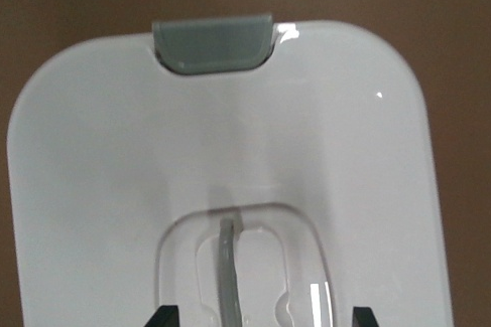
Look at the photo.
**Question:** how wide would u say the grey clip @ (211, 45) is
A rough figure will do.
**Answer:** 3 centimetres

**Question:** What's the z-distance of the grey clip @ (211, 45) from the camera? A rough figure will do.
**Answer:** 21 centimetres

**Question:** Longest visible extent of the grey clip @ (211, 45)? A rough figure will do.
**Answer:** 6 centimetres

